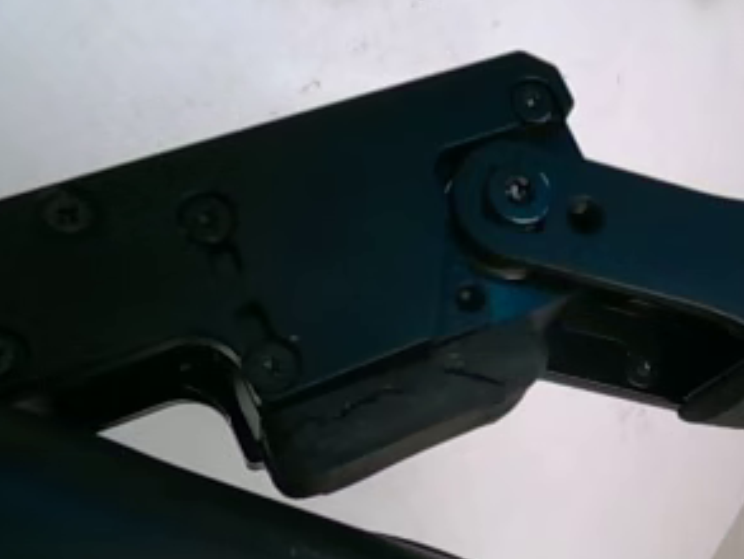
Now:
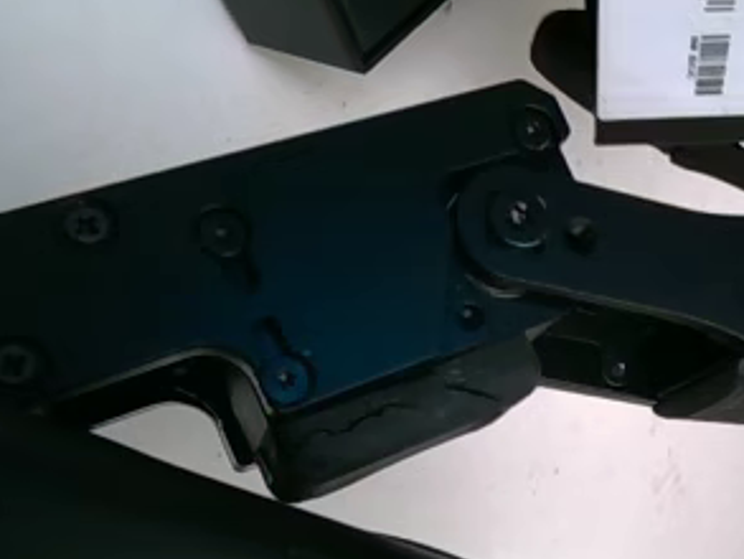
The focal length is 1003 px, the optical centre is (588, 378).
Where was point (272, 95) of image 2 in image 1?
out of view
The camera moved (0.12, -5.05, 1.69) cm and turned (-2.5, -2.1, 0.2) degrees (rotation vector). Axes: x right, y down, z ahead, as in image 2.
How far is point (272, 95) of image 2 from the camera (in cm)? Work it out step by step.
Same point in image 1: out of view, so can't triangulate
Estimated depth ≈ 23.0 cm
